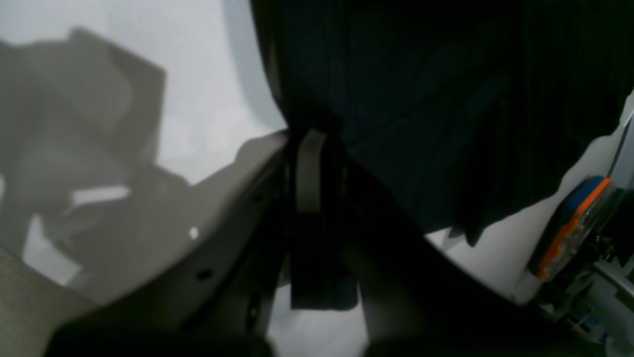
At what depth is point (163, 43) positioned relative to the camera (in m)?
0.09

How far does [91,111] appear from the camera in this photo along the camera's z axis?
0.09 metres

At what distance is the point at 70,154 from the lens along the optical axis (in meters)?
0.09

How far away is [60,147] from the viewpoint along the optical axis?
85 millimetres
